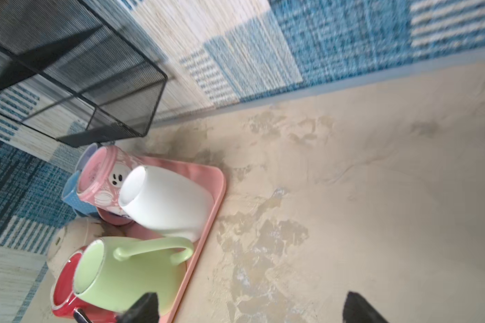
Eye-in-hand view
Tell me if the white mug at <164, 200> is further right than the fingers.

no

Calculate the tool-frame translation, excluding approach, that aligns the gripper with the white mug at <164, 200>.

101 millimeters to the left; 63 millimeters down

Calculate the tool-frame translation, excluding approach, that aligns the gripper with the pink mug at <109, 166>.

192 millimeters to the left; 46 millimeters down

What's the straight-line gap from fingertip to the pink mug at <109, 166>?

304 millimeters

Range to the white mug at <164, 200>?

279 millimeters

